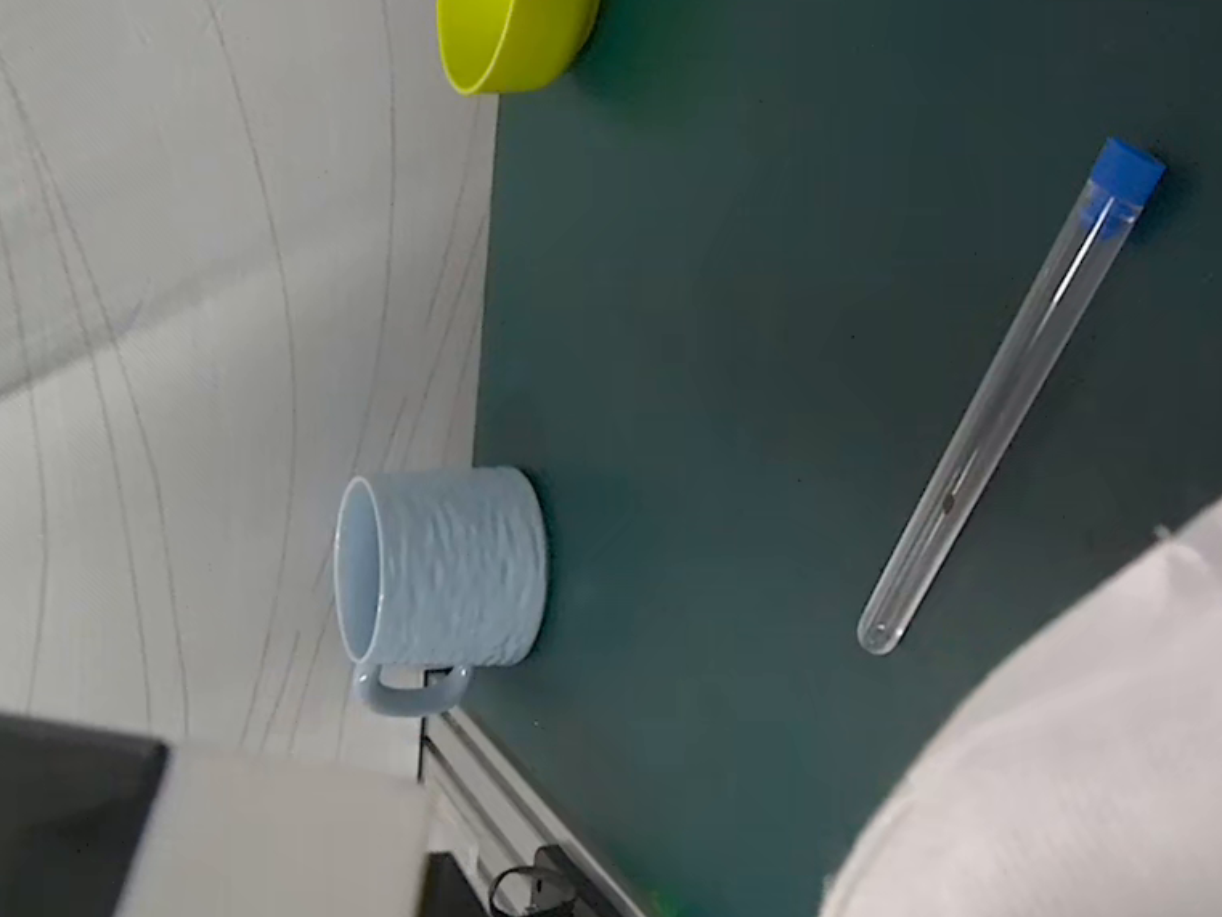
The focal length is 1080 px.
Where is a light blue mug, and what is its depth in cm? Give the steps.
Position in the image: (437, 574)
Endpoints: (334, 600), (549, 585)
Apparent size = sqrt((549 - 334)**2 + (600 - 585)**2) = 216 px
Physical size ~ 11.3 cm
Depth = focal length * physical size / apparent size = 1080 * 11.3 / 216 = 56.5 cm
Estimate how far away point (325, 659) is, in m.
0.663
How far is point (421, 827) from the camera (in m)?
0.084
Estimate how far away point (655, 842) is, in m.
0.470
